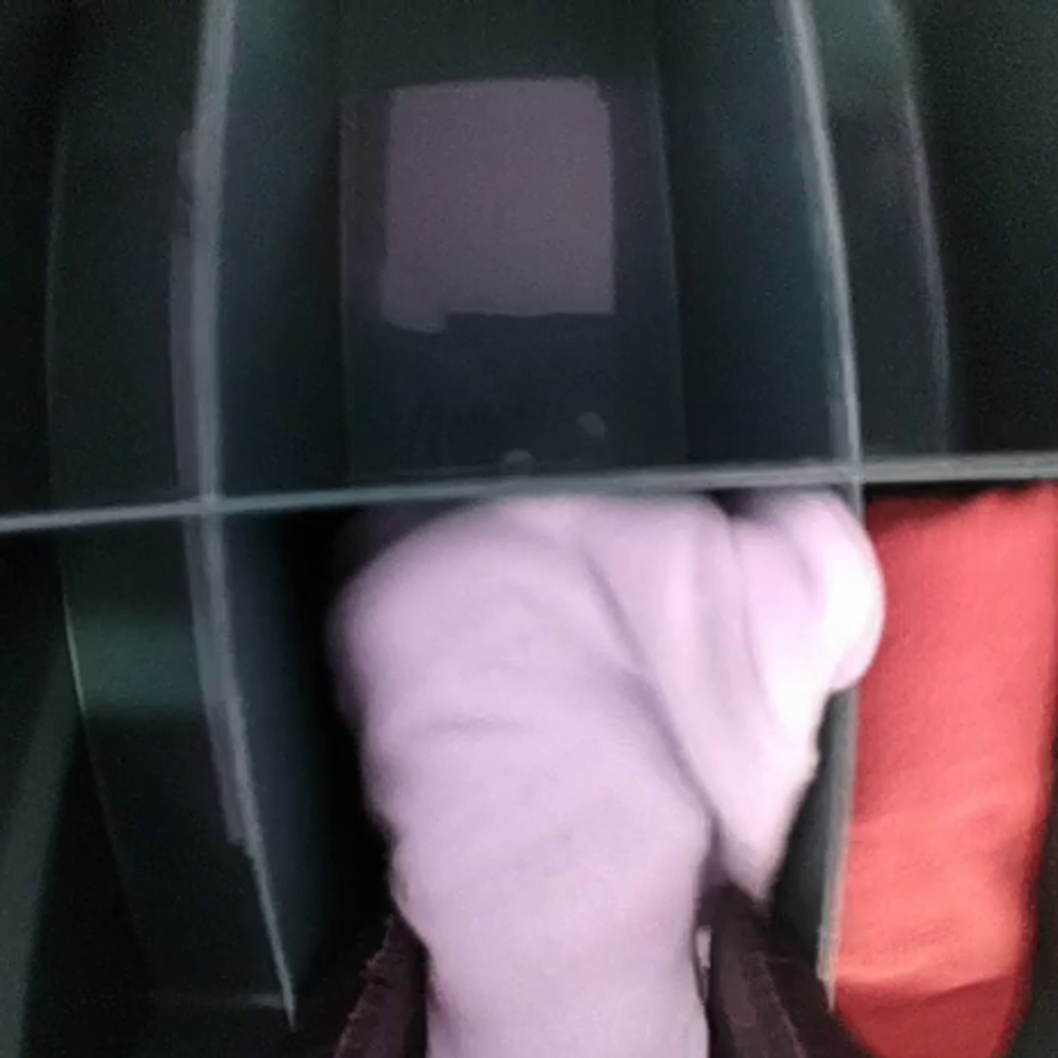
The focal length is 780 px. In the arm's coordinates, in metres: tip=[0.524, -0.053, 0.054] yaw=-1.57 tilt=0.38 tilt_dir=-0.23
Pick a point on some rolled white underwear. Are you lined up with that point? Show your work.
Rolled white underwear: at (551, 757)
Going straight down, the gripper lands at: (549, 798)
Offset right in the picture ≈ -0.004 m
Offset up in the picture ≈ 0.035 m
Picture right, in the arm's axes = (cos(yaw), sin(yaw)) = (cos(-1.57), sin(-1.57)) = (0.001, -1.000)
Picture up, in the arm's axes = (-sin(yaw), cos(yaw)) = (1.000, 0.001)
Move = offset right × picture right + offset up × picture up = -0.004 × (0.001, -1.000) + 0.035 × (1.000, 0.001) = (0.035, 0.004) m
Goal = tip + move = (0.524, -0.053) + (0.035, 0.004) = (0.559, -0.049) m
Distance to move = √(0.035² + 0.004²) = 0.035 m
Lined up (within 0.02 m)? 0.035 ≥ 0.02, so no
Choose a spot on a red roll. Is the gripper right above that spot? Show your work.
Red roll: at (965, 757)
Going straight down, the gripper lands at: (549, 798)
Offset right in the picture ≈ 0.055 m
Offset up in the picture ≈ 0.020 m
Picture right, in the arm's axes = (cos(yaw), sin(yaw)) = (cos(-1.57), sin(-1.57)) = (0.001, -1.000)
Picture up, in the arm's axes = (-sin(yaw), cos(yaw)) = (1.000, 0.001)
Move = offset right × picture right + offset up × picture up = 0.055 × (0.001, -1.000) + 0.020 × (1.000, 0.001) = (0.020, -0.055) m
Goal = tip + move = (0.524, -0.053) + (0.020, -0.055) = (0.544, -0.108) m
Distance to move = √(0.020² + (-0.055)²) = 0.059 m
Lined up (within 0.02 m)? 0.059 ≥ 0.02, so no
